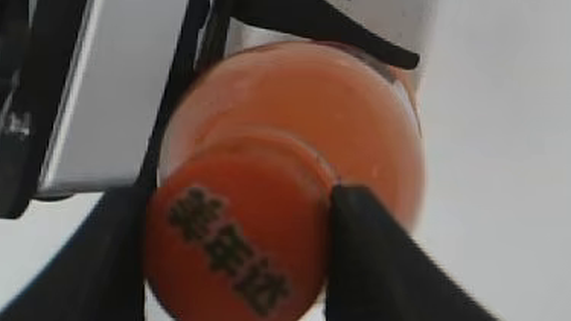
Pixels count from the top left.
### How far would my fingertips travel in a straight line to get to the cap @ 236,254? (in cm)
Around 1.3 cm

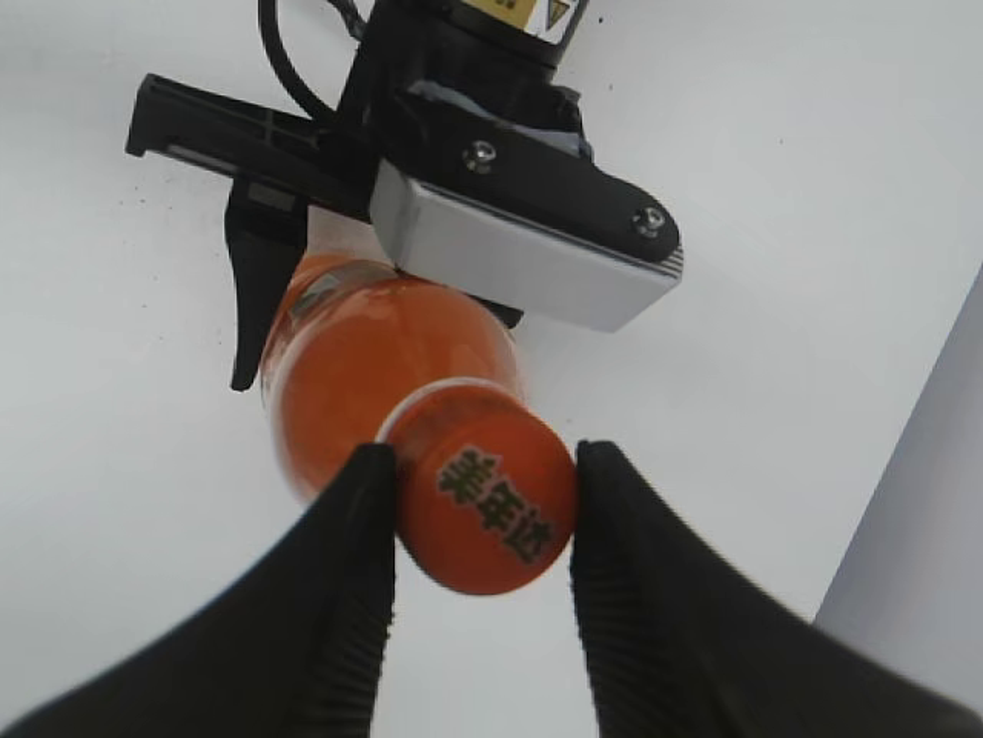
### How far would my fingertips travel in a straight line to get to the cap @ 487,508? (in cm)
Around 1.3 cm

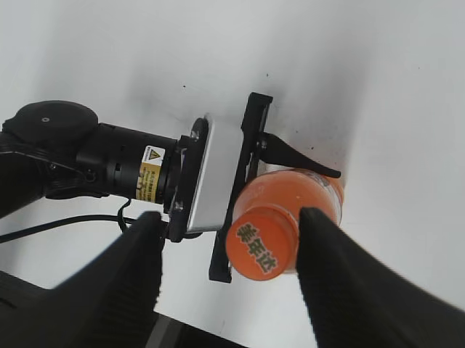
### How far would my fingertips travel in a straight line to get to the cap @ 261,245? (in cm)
Around 3.4 cm

